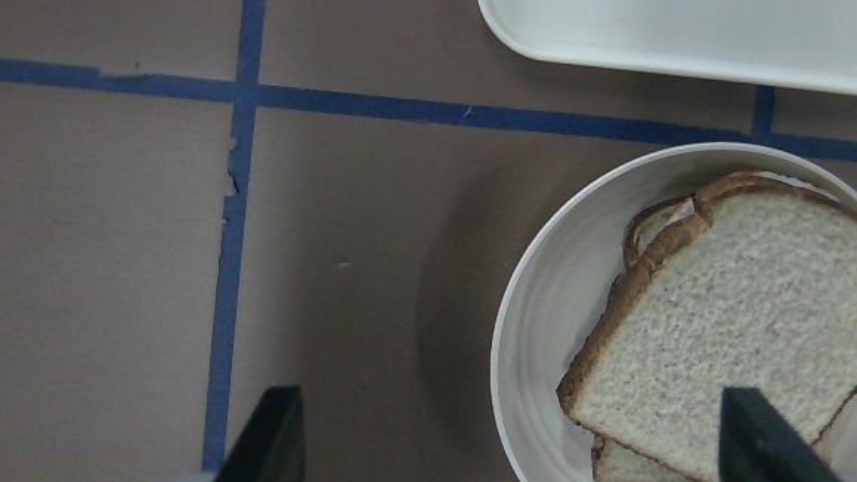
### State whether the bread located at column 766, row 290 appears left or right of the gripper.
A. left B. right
B

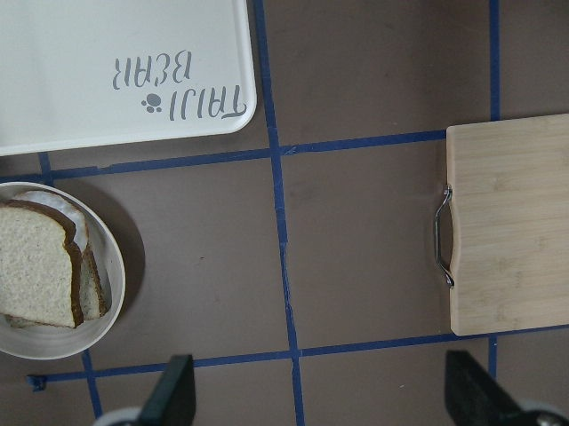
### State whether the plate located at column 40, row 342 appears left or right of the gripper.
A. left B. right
A

